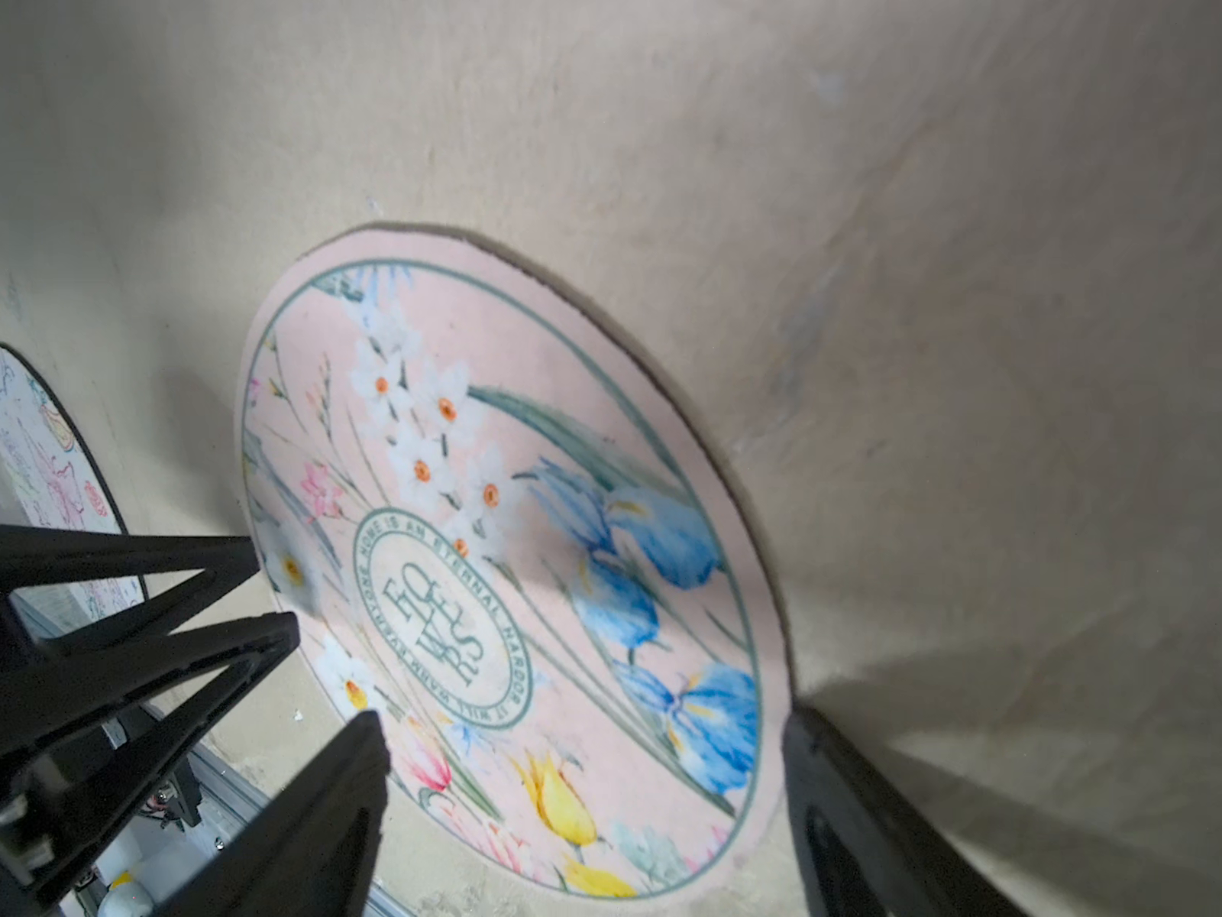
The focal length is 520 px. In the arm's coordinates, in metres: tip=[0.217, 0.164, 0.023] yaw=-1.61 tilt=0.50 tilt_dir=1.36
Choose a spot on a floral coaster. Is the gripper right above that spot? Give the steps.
Floral coaster: at (501, 536)
Where the gripper would land: (632, 677)
Offset right in the image ≈ -0.033 m
Offset up in the image ≈ 0.023 m
Image right, in the arm's axes = (cos(yaw), sin(yaw)) = (cos(-1.61), sin(-1.61)) = (-0.039, -0.999)
Image up, in the arm's axes = (-sin(yaw), cos(yaw)) = (0.999, -0.039)
Move = offset right × image right + offset up × image up = -0.033 × (-0.039, -0.999) + 0.023 × (0.999, -0.039) = (0.024, 0.032) m
New position = tip + move = (0.217, 0.164) + (0.024, 0.032) = (0.241, 0.196) m
Distance to move = √(0.024² + 0.032²) = 0.040 m
Lined up (within 0.02 m)? 0.040 ≥ 0.02, so no
